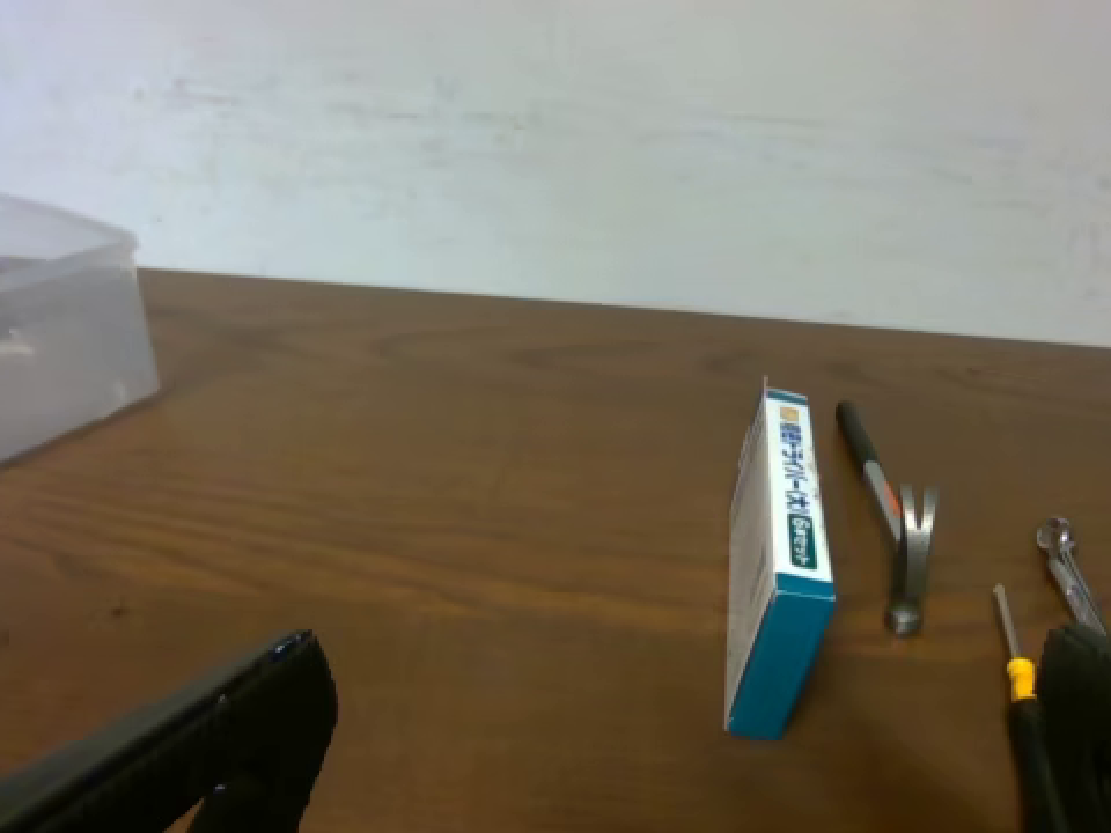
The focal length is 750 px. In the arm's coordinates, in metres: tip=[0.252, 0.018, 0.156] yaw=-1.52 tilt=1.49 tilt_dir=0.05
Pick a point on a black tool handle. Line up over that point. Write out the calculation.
Black tool handle: pixel (848, 415)
Spot straight below the gripper: below the picture
Offset right in the picture ~ 0.110 m
Offset up in the picture ~ 0.334 m
Picture right, in the arm's axes = (cos(yaw), sin(yaw)) = (cos(-1.52), sin(-1.52)) = (0.051, -0.999)
Picture up, in the arm's axes = (-sin(yaw), cos(yaw)) = (0.999, 0.051)
Move = offset right * picture right + offset up * picture up = 0.110 * (0.051, -0.999) + 0.334 * (0.999, 0.051) = (0.339, -0.093) m
Target = tip + move = (0.252, 0.018) + (0.339, -0.093) = (0.591, -0.075) m
Distance to move = sqrt(0.339**2 + (-0.093)**2) = 0.352 m
Lined up before the move (within 0.02 m)? 0.352 >= 0.02, so no
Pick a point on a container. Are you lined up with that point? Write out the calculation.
Container: pixel (45, 362)
Spot straight below the gripper: below the picture
Offset right in the picture ~ -0.325 m
Offset up in the picture ~ 0.282 m
Picture right, in the arm's axes = (cos(yaw), sin(yaw)) = (cos(-1.52), sin(-1.52)) = (0.051, -0.999)
Picture up, in the arm's axes = (-sin(yaw), cos(yaw)) = (0.999, 0.051)
Move = offset right * picture right + offset up * picture up = -0.325 * (0.051, -0.999) + 0.282 * (0.999, 0.051) = (0.265, 0.339) m
Target = tip + move = (0.252, 0.018) + (0.265, 0.339) = (0.517, 0.357) m
Distance to move = sqrt(0.265**2 + 0.339**2) = 0.430 m
Lined up (within 0.02 m)? 0.430 >= 0.02, so no
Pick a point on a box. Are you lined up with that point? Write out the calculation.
Box: pixel (781, 581)
Spot straight below the gripper: below the picture
Offset right in the picture ~ 0.038 m
Offset up in the picture ~ 0.117 m
Picture right, in the arm's axes = (cos(yaw), sin(yaw)) = (cos(-1.52), sin(-1.52)) = (0.051, -0.999)
Picture up, in the arm's axes = (-sin(yaw), cos(yaw)) = (0.999, 0.051)
Move = offset right * picture right + offset up * picture up = 0.038 * (0.051, -0.999) + 0.117 * (0.999, 0.051) = (0.119, -0.032) m
Target = tip + move = (0.252, 0.018) + (0.119, -0.032) = (0.371, -0.014) m
Distance to move = sqrt(0.119**2 + (-0.032)**2) = 0.123 m
Lined up (within 0.02 m)? 0.123 >= 0.02, so no
